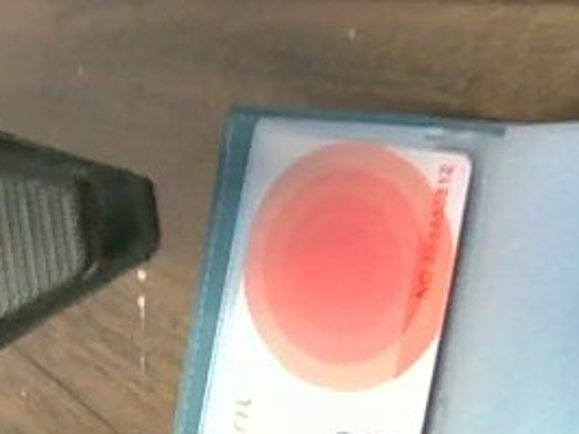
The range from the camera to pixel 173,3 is 274 mm.
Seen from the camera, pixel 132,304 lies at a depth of 266 mm.
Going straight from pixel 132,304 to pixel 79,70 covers 99 mm.
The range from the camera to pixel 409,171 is 176 mm.
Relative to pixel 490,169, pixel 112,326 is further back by 111 mm.
